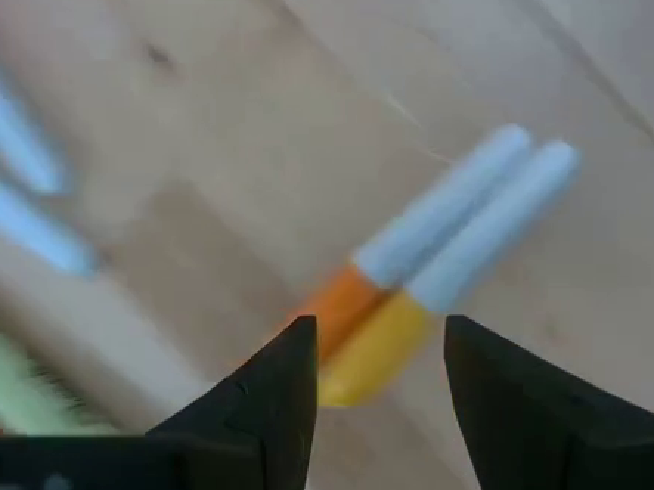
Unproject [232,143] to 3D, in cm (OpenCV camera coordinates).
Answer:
(-2.6, -2.8, 13.3)

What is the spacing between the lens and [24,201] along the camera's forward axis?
140 mm

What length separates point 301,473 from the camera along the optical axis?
0.085 meters

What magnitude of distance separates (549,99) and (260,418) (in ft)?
0.331

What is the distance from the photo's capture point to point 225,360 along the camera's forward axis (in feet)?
0.473

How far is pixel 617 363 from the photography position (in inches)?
4.80

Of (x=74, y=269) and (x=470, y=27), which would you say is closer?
(x=470, y=27)

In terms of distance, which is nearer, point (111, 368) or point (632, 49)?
point (632, 49)

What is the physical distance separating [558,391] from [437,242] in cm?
5.2

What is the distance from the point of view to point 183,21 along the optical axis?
0.130 metres

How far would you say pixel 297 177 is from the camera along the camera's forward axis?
0.429ft

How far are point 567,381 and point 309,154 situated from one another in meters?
0.084

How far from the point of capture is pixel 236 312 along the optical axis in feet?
0.461

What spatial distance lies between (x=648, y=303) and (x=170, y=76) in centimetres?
13.9

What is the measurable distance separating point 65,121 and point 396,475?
143 mm

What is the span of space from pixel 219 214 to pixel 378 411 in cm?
7.2

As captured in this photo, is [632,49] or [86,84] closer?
[632,49]

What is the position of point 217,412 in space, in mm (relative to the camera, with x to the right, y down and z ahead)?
(-14, 22, 63)

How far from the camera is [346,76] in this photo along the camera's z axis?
124 mm

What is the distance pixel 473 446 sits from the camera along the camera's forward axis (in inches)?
3.49

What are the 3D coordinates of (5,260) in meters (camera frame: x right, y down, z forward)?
(-0.103, 0.005, 0.153)
